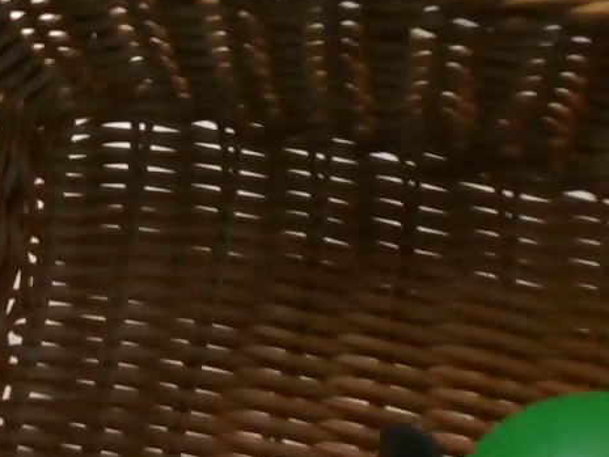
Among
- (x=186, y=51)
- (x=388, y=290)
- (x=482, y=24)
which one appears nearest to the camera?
(x=482, y=24)

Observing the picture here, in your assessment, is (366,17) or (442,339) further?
(442,339)

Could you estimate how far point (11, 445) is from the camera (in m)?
0.23

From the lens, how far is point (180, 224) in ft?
0.77

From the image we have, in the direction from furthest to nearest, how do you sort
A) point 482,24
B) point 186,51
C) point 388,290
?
1. point 388,290
2. point 186,51
3. point 482,24

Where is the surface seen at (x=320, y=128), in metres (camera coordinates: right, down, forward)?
(0.004, -0.028, 0.229)

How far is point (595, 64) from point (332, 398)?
0.359 feet

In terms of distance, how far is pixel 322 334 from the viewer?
0.23 meters

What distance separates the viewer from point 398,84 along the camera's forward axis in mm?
198

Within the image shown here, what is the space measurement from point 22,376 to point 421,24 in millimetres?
149

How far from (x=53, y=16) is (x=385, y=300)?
116 millimetres

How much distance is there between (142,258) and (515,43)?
120 millimetres

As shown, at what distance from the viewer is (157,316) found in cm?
23.1

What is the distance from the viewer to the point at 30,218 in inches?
9.20

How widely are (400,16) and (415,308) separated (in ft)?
0.29

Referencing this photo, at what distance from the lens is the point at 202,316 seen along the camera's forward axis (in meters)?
0.23

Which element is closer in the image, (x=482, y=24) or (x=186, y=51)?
(x=482, y=24)

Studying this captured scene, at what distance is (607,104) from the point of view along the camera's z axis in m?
0.19

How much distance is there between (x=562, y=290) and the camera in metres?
0.23

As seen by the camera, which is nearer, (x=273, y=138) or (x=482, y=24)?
(x=482, y=24)

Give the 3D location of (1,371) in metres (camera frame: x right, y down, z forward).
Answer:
(-0.088, 0.042, 0.230)

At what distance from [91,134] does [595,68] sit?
0.14m

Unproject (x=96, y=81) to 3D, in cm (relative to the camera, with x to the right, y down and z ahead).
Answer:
(-5.8, -4.1, 22.3)
